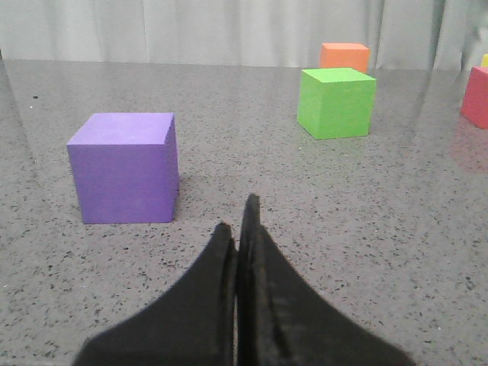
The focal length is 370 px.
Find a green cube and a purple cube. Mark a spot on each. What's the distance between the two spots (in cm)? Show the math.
Green cube: pixel (336, 101), depth ≈ 38.3 cm
Purple cube: pixel (123, 152), depth ≈ 23.4 cm
Gap in the image plane ≈ 18.0 cm
Depth gap = 38.3 - 23.4 = 14.9 cm
Distance = √(gap in the image plane² + depth gap²) = √(18.0² + 14.9²) = 23.4 cm
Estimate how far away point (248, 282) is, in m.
0.10
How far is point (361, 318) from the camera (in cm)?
18.9
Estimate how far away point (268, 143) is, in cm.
38.6
